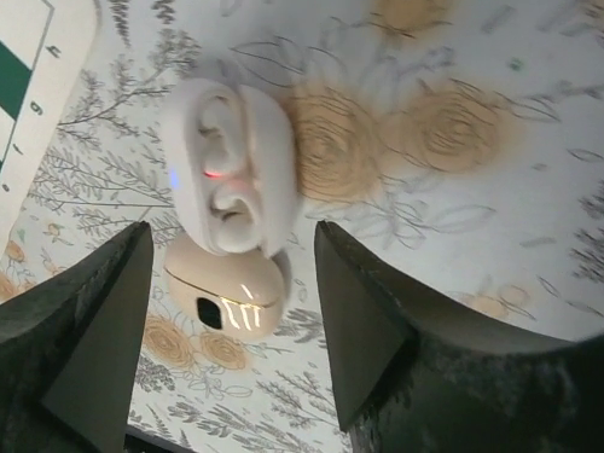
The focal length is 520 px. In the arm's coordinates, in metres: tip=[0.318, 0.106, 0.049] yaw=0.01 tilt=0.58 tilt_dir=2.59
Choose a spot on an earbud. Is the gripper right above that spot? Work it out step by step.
Earbud: pixel (234, 196)
Spot straight below the gripper: (287, 169)
Error right in the picture ≈ -0.013 m
Error up in the picture ≈ -0.008 m
Picture right, in the arm's axes = (cos(yaw), sin(yaw)) = (cos(0.01), sin(0.01)) = (1.000, 0.010)
Picture up, in the arm's axes = (-sin(yaw), cos(yaw)) = (-0.010, 1.000)
Move = error right × picture right + error up × picture up = -0.013 × (1.000, 0.010) + (-0.008) × (-0.010, 1.000) = (-0.013, -0.008) m
Target = tip + move = (0.318, 0.106) + (-0.013, -0.008) = (0.305, 0.098) m
Distance to move = √((-0.013)² + (-0.008)²) = 0.015 m
Lined up (within 0.02 m)? 0.015 < 0.02, so yes
